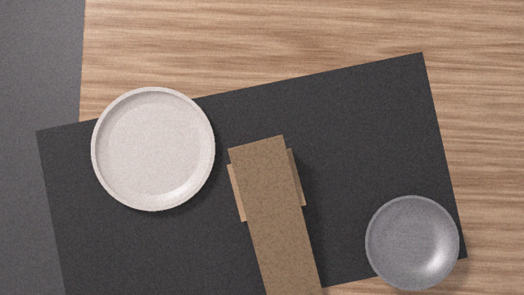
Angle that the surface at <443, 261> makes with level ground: 47 degrees
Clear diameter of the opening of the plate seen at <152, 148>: 12.2 cm
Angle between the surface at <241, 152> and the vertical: 78 degrees
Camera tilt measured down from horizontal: 87 degrees
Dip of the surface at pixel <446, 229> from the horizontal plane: 48 degrees
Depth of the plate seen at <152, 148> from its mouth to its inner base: 0.8 cm
